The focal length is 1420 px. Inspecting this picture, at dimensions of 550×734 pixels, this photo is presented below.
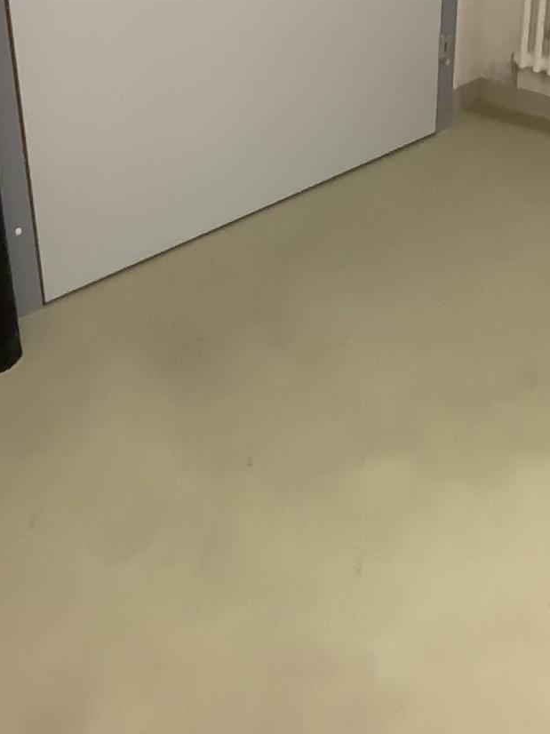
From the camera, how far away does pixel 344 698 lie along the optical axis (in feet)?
6.77

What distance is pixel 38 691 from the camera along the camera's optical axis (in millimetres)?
2085

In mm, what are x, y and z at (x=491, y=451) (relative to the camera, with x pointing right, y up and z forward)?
(395, -156, 2585)

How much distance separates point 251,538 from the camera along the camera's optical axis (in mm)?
2379

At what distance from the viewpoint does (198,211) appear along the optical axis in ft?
10.9

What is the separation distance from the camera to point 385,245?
3312mm

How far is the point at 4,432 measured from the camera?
2.66 metres

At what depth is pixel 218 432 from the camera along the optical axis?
2.65 meters

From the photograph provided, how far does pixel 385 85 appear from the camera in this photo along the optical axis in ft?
12.1

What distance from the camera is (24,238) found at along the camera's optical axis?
2.96 metres
